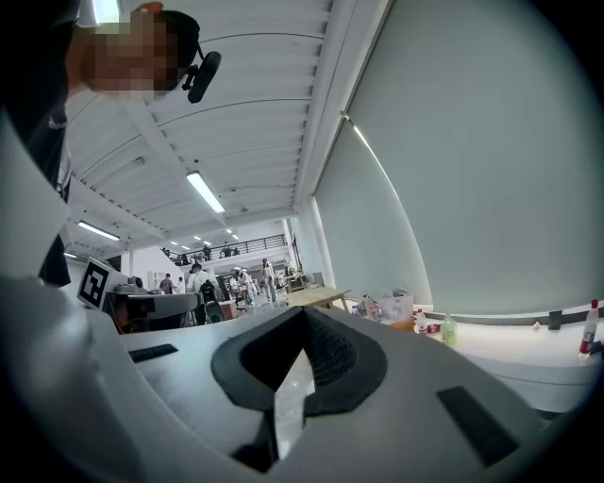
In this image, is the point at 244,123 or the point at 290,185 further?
the point at 290,185

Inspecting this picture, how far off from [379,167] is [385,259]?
871 millimetres

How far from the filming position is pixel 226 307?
2.80 metres

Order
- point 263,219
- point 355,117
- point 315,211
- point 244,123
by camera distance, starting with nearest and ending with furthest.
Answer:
point 355,117 < point 244,123 < point 315,211 < point 263,219

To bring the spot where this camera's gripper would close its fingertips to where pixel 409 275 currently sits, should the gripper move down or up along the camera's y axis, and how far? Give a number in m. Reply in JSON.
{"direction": "down", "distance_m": 0.276}

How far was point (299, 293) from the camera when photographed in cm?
232.4

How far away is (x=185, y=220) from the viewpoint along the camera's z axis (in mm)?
3038

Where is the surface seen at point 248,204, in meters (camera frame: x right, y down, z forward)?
(-1.285, -0.782, 3.255)

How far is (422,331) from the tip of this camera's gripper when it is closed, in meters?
1.16

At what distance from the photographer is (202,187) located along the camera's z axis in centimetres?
180.5

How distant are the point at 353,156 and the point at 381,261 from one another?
1.17 metres

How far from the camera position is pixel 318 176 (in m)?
2.32

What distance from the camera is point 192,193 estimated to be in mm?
2294

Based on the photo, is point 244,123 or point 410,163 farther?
point 244,123

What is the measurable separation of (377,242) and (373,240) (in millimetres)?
77

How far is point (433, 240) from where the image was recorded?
763 millimetres

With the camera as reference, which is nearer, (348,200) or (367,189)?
(367,189)

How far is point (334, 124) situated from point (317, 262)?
2413 millimetres

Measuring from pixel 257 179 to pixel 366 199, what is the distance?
200.2 cm

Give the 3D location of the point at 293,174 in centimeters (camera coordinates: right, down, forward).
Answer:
(-16.7, -121.8, 263.9)

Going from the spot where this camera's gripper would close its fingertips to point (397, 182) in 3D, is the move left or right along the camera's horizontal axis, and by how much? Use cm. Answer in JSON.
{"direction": "right", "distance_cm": 74.8}

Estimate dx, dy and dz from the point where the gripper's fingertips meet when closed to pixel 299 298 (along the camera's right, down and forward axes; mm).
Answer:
(-35, 817, 1824)

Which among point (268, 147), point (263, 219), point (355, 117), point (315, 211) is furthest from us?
point (263, 219)

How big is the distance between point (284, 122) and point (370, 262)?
6.672 ft

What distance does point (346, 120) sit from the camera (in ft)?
4.23

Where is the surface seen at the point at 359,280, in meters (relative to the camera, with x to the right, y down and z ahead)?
(0.771, 0.597, 1.841)

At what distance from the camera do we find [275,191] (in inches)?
120.76
